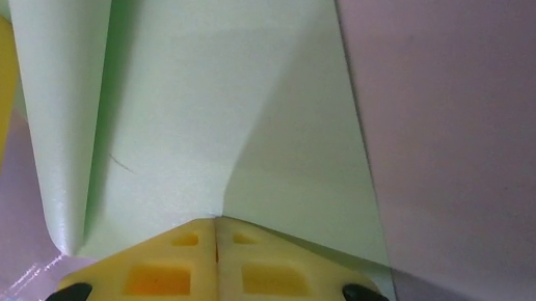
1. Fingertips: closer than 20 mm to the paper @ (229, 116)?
No
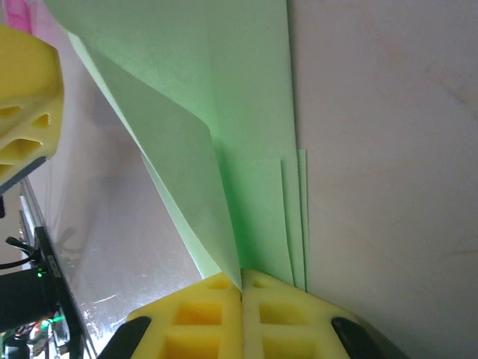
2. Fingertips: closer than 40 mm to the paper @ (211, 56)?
No
